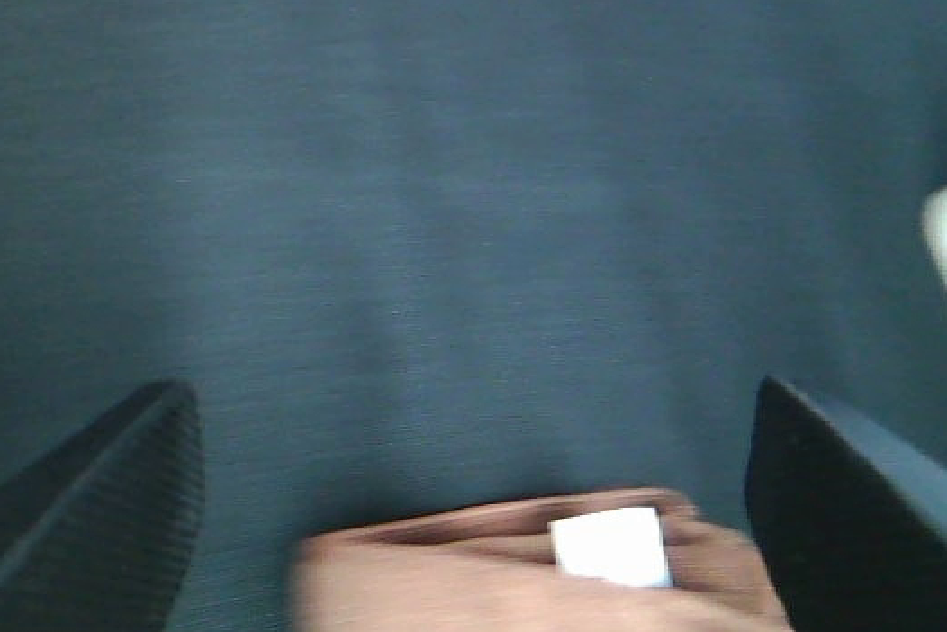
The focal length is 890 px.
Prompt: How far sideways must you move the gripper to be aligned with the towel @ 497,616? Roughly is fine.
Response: 1 centimetre right

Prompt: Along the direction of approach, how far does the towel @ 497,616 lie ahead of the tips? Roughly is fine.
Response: 13 centimetres

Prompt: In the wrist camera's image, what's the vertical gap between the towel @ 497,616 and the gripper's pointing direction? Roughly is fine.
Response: 16 centimetres down

